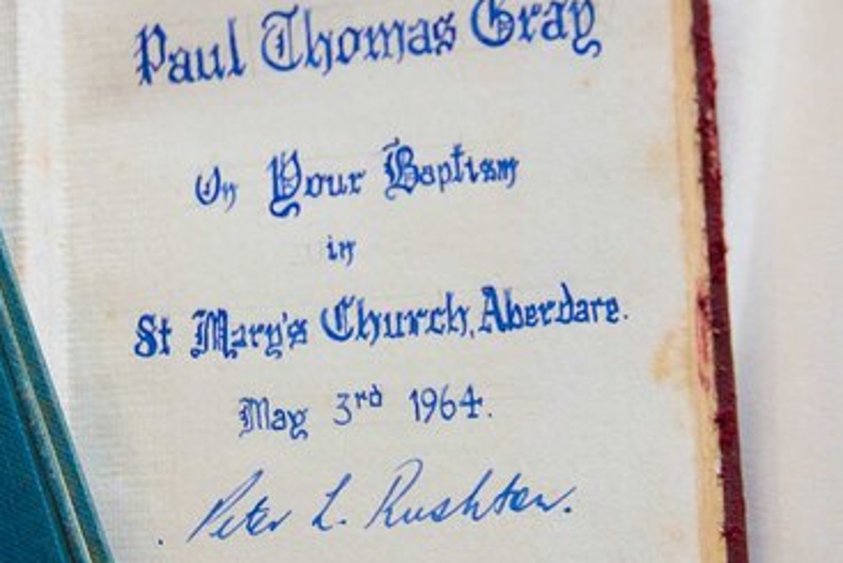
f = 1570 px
The estimate for the length of the handwritten inscription in blue ink near (380, 322) is 8.1 cm.
The signature in blue ink near (465, 502) and the handwritten inscription in blue ink near (380, 322) sit about 3.3 cm from each other.
The camera depth at the signature in blue ink near (465, 502) is 25.8 cm.
